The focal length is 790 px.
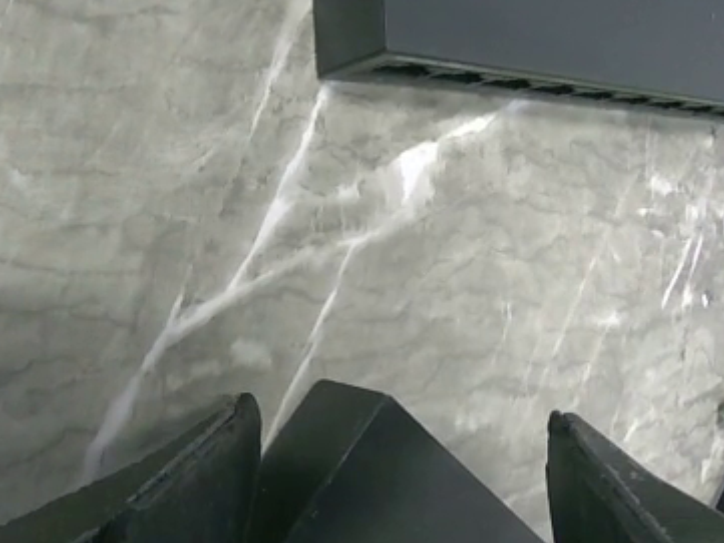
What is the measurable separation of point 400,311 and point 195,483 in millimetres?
78

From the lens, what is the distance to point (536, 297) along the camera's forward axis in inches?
7.95

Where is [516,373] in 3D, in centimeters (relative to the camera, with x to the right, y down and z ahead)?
(4.0, 2.6, 19.8)

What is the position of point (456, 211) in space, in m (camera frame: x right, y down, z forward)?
(0.023, -0.014, 0.187)

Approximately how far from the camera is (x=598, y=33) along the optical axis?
0.582 ft

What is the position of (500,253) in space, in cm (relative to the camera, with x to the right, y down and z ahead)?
(3.5, -0.4, 19.5)

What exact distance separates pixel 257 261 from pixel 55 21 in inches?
2.13

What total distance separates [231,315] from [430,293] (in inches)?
1.94

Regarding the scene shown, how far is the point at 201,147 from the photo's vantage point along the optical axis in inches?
6.04

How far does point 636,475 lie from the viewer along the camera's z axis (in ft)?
0.34

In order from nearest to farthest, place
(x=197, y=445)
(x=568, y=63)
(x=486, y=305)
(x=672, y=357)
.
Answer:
(x=197, y=445)
(x=568, y=63)
(x=486, y=305)
(x=672, y=357)

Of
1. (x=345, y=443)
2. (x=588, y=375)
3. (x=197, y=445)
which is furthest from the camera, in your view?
(x=588, y=375)

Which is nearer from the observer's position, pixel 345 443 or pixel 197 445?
pixel 197 445

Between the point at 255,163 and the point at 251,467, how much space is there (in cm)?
5.9

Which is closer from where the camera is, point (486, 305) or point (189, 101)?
point (189, 101)

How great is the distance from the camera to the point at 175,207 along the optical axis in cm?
15.1

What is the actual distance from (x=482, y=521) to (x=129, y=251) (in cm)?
8.8

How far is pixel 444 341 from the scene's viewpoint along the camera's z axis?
0.19m

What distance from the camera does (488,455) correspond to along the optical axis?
19.3cm

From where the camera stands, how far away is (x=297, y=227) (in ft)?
0.54

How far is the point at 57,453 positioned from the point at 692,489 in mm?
195

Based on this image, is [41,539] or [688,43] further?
[688,43]

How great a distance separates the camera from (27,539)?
0.275 feet
